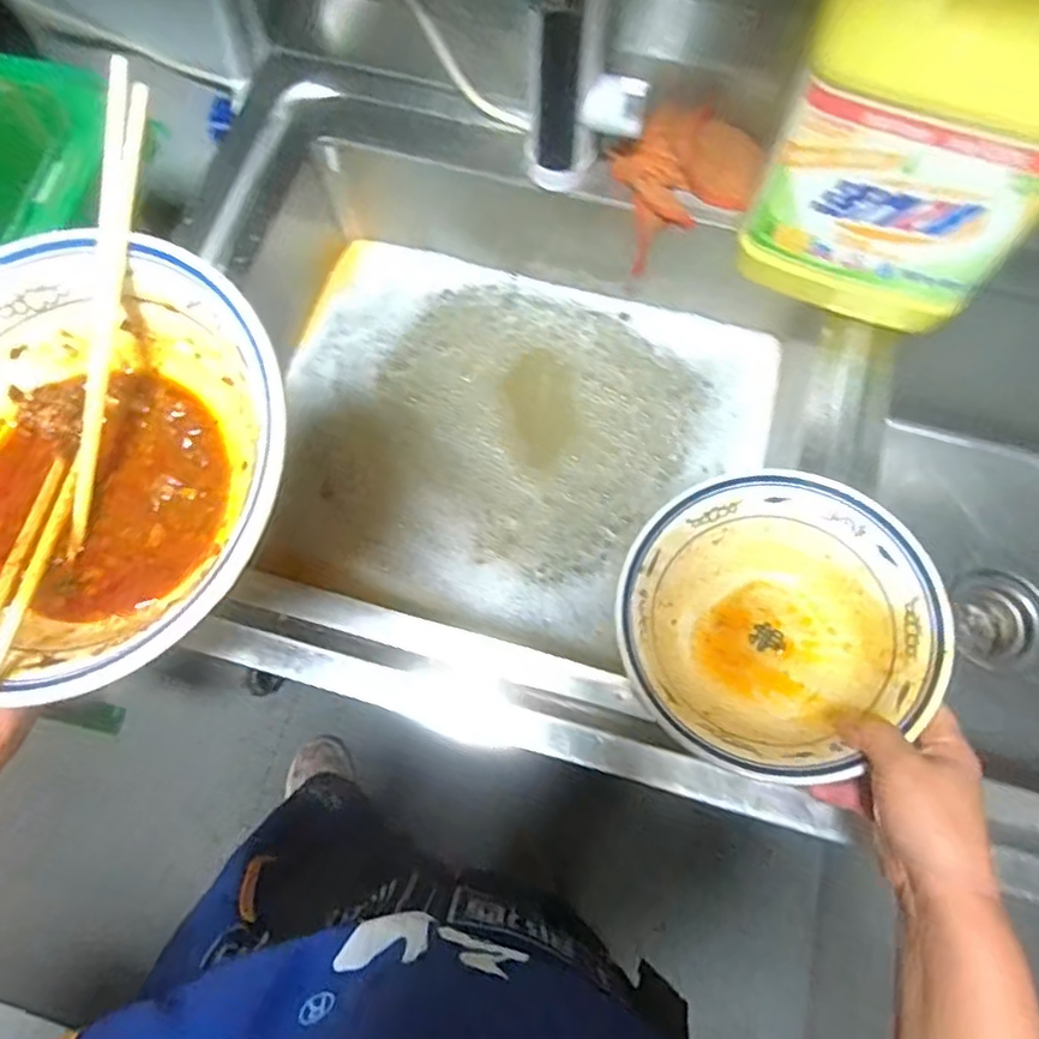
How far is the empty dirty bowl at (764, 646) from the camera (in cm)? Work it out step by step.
Opposite edges: (614, 627), (955, 627)
Actual size ≈ 23.0 cm
Size in the image = 955 − 614 = 341 px
Focal length ≈ 730 px
Depth = focal length × actual size ÷ size in the image = 730 × 23.0 ÷ 341 = 49.2 cm
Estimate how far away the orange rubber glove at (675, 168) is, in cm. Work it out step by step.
Opposite edges: (706, 107), (634, 277)
Actual size ≈ 16.7 cm
Size in the image = √((706 − 634)² + (277 − 107)²) = 185 px
Depth = focal length × actual size ÷ size in the image = 730 × 16.7 ÷ 185 = 65.9 cm
